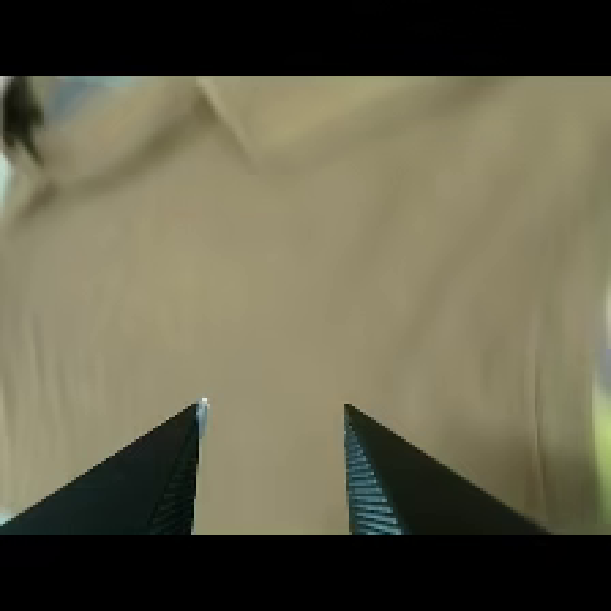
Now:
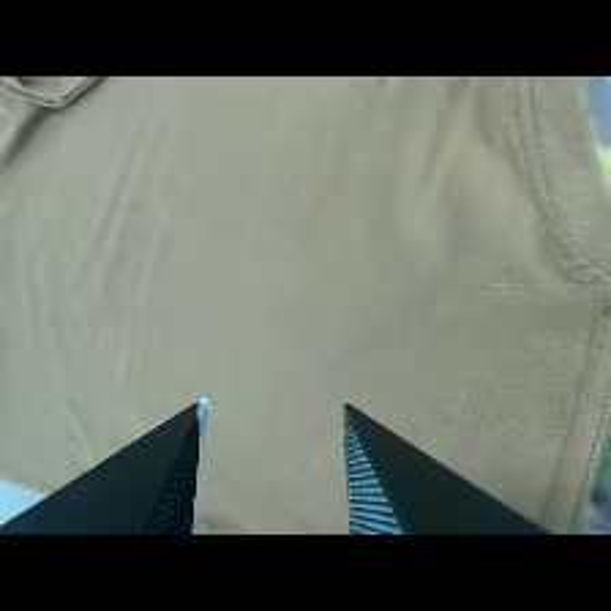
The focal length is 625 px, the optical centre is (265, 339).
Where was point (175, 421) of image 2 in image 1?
on the gripper
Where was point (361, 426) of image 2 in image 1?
on the gripper
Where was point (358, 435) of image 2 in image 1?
on the gripper
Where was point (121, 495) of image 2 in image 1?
on the gripper
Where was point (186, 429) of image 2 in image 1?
on the gripper
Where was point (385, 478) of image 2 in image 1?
on the gripper
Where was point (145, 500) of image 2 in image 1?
on the gripper
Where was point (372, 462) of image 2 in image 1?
on the gripper
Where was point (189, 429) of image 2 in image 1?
on the gripper
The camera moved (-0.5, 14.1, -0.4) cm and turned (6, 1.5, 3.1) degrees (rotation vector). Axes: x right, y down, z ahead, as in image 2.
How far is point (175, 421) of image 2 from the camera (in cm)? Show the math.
Same point in image 1: it moves with the camera, so can't triangulate
Depth by eye ~ 15.0 cm
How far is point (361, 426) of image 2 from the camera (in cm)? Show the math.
Same point in image 1: it moves with the camera, so can't triangulate
Depth by eye ~ 14.9 cm
